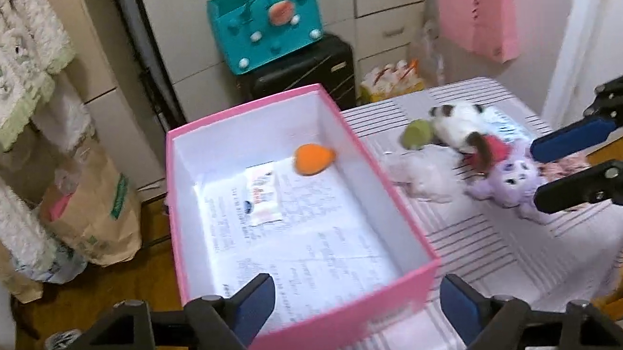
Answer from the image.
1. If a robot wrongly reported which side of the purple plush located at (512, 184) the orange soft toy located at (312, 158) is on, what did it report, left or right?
right
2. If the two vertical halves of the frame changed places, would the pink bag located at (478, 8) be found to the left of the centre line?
yes
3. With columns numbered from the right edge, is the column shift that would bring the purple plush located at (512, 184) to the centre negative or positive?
positive
